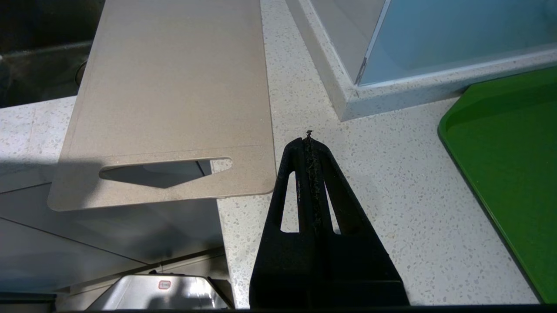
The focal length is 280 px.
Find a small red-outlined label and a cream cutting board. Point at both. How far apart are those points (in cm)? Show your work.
Small red-outlined label: pixel (165, 283), depth ~ 83.2 cm
Cream cutting board: pixel (172, 101), depth ~ 37.1 cm
Gap across the image ~ 49.1 cm
Depth gap = 83.2 - 37.1 = 46.1 cm
Total distance = sqrt(gap across the image**2 + depth gap**2) = sqrt(49.1**2 + 46.1**2) = 67.3 cm
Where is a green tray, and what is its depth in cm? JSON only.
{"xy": [498, 125], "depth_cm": 37.1}
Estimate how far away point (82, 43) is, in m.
0.711
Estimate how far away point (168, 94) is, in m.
0.377
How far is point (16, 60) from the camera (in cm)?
69.1
